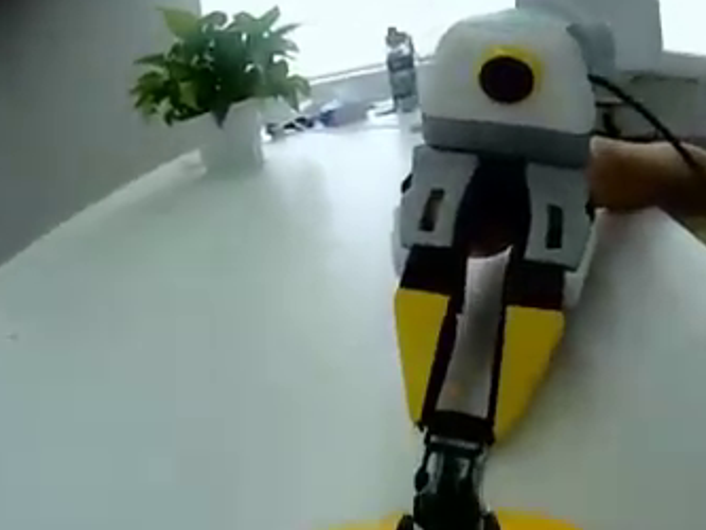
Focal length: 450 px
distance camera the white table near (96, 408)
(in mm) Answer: 219 mm
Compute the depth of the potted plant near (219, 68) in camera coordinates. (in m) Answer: 0.797 m
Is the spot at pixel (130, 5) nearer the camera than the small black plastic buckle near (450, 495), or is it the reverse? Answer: the small black plastic buckle near (450, 495)
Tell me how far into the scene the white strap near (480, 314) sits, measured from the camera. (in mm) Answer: 218 mm
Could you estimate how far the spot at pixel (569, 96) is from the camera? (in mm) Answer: 161 mm
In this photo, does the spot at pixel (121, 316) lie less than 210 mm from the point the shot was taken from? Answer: nope
